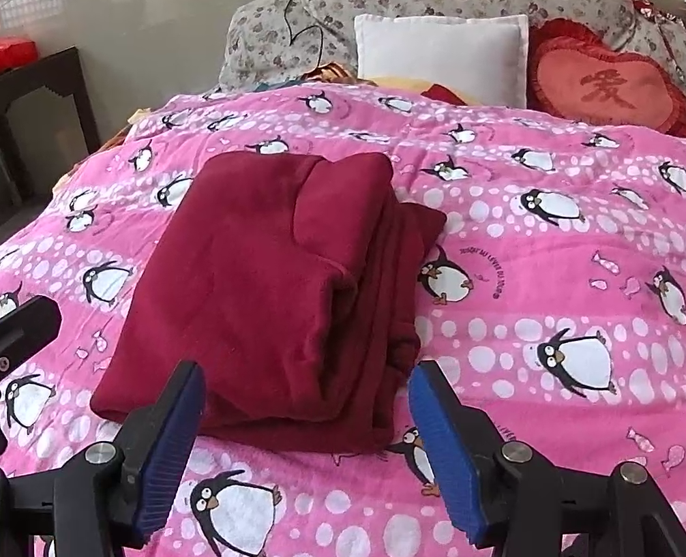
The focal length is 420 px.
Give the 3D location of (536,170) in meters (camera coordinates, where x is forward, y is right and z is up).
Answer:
(0.402, 0.207, 0.111)

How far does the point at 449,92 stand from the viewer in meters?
0.75

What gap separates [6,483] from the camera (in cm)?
5.7

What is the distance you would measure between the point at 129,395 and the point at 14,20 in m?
2.33

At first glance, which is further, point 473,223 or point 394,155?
point 394,155

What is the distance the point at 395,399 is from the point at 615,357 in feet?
0.48

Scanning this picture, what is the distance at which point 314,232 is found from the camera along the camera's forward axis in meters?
0.28

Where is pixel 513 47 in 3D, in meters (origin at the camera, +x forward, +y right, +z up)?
(0.774, 0.388, 0.499)

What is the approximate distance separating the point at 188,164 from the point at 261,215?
0.646 ft

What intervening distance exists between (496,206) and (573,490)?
29.2 centimetres

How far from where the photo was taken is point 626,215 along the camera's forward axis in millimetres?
303

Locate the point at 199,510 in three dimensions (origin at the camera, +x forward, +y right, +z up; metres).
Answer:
(0.192, -0.074, -0.126)

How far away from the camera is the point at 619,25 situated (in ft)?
2.43

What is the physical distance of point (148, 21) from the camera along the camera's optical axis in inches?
50.83

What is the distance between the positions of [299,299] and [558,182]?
0.30 m

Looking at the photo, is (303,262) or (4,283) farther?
(4,283)

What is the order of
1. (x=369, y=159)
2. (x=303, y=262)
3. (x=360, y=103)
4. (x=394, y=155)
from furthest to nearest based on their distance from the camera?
(x=360, y=103) > (x=394, y=155) > (x=369, y=159) > (x=303, y=262)

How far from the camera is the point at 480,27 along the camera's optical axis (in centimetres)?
78.5

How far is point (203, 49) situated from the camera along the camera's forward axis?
1332 millimetres

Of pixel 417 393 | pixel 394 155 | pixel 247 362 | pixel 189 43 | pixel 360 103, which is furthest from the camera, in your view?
pixel 189 43

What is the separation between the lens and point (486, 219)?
32.8 cm

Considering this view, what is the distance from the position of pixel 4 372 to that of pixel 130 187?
15.96 inches
